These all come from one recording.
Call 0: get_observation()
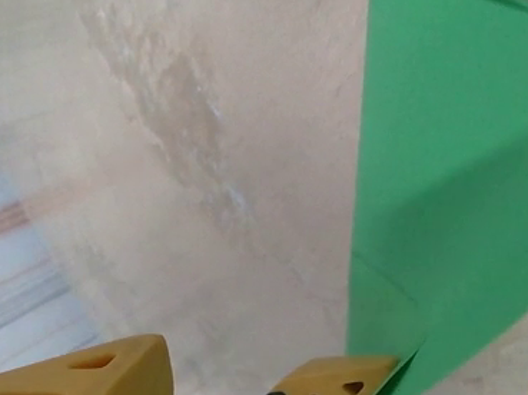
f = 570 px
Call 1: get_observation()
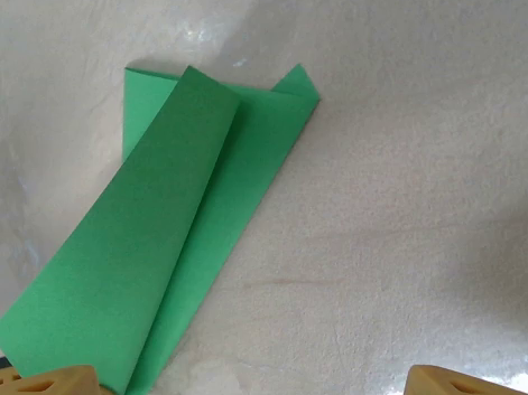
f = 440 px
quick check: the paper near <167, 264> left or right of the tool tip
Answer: left
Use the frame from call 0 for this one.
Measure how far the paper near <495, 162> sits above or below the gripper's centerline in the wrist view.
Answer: 8 mm up
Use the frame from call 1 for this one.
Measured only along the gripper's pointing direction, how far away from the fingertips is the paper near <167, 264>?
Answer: ~53 mm
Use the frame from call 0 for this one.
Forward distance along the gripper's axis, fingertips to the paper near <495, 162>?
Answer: ~57 mm
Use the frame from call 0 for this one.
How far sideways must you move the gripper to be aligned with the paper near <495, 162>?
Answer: 35 mm right
